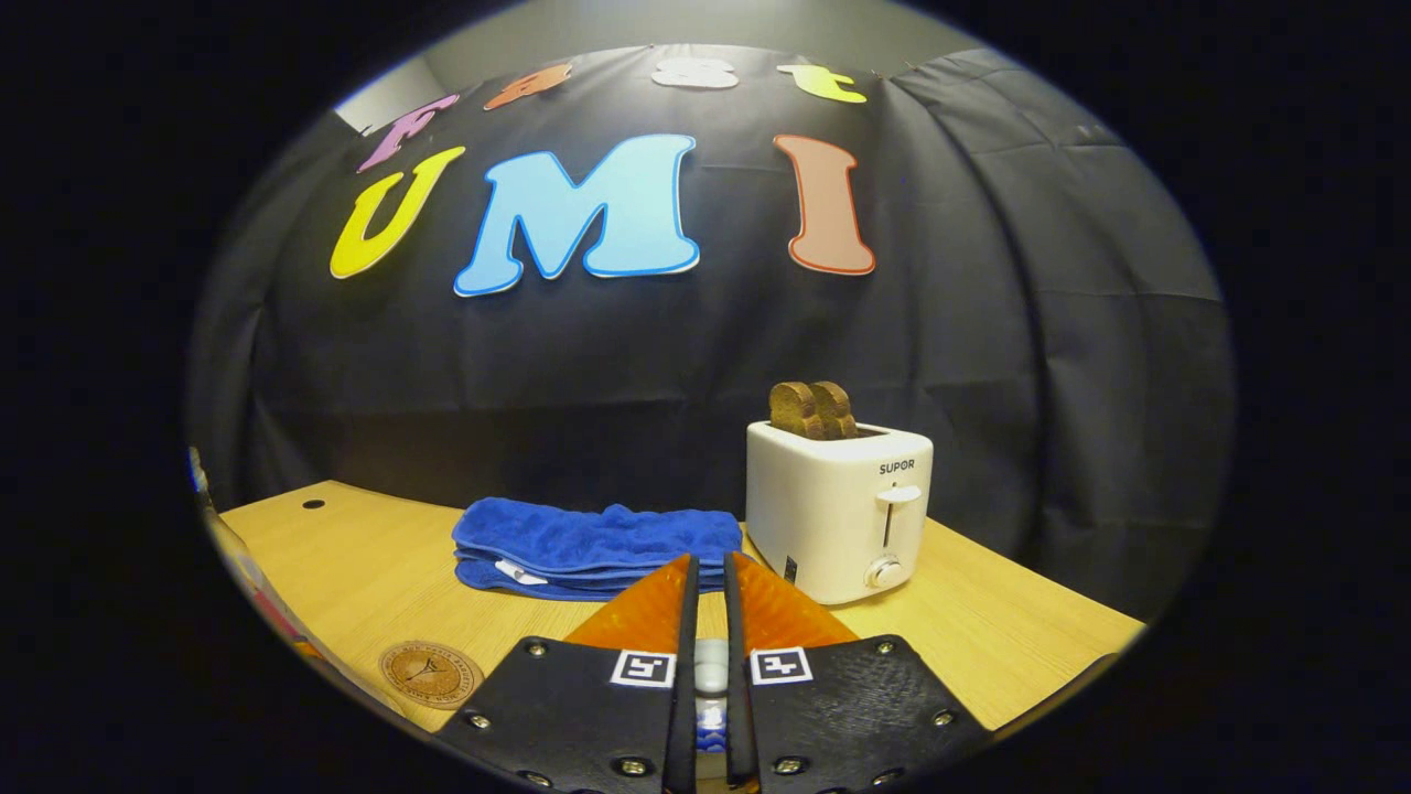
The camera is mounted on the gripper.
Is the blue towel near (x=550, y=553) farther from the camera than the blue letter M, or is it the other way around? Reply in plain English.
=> It would be the blue letter M.
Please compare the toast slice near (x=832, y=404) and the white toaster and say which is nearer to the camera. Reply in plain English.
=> It's the white toaster.
